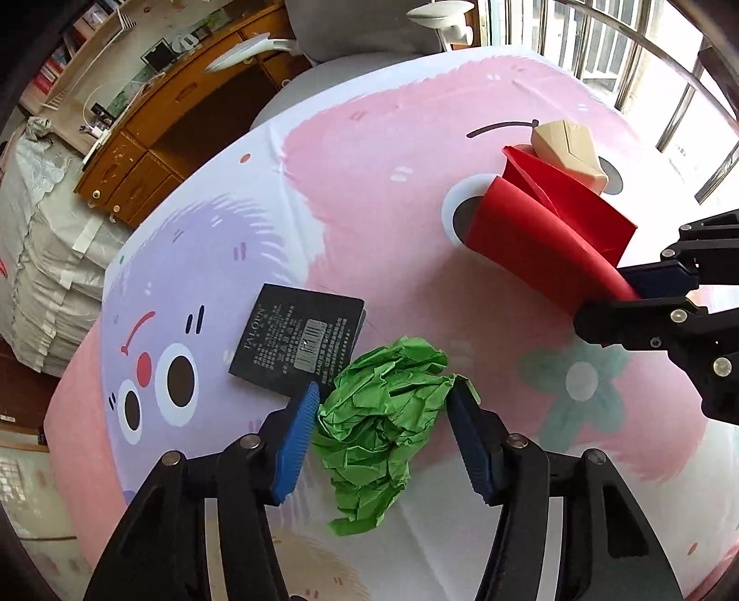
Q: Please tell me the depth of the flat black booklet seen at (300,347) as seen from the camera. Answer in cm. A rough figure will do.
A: 15 cm
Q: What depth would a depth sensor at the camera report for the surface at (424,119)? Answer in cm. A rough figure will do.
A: 19 cm
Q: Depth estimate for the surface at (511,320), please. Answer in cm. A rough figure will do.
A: 14 cm
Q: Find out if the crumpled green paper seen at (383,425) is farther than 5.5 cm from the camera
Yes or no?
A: yes
